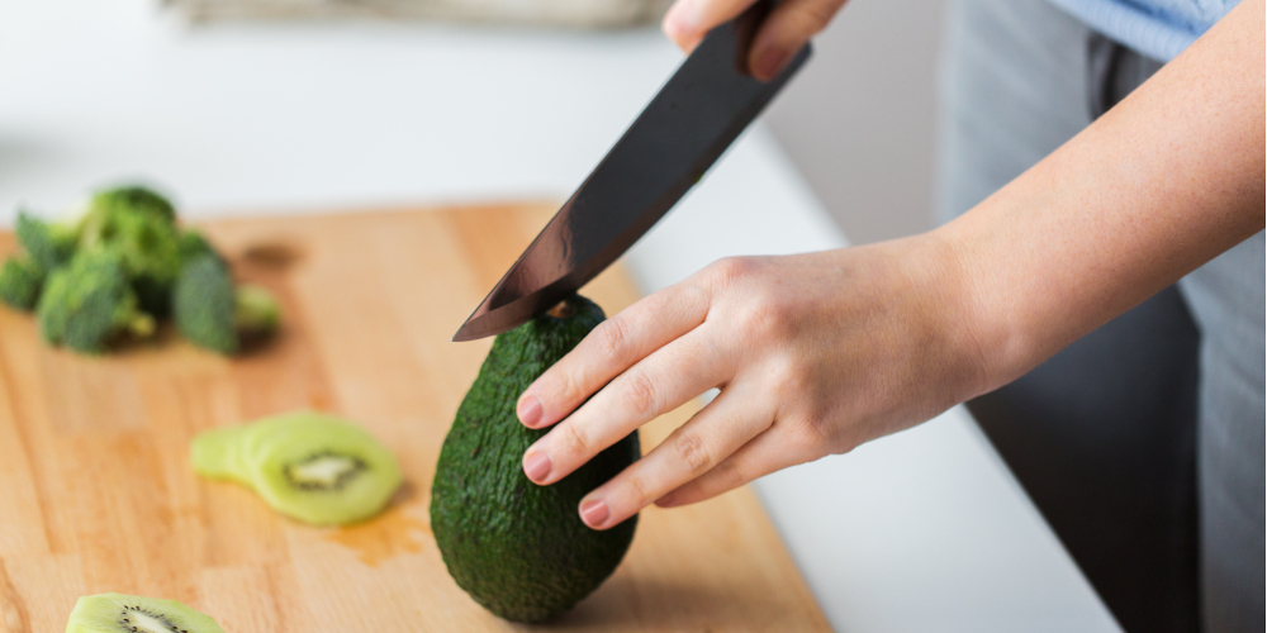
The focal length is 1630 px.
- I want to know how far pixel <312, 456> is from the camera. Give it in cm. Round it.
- 68 cm
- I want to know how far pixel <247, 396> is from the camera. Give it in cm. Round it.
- 75 cm
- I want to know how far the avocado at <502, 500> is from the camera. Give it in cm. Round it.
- 57 cm
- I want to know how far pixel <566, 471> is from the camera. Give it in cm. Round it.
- 56 cm
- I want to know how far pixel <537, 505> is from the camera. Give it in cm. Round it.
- 57 cm
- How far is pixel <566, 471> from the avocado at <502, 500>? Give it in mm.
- 28 mm
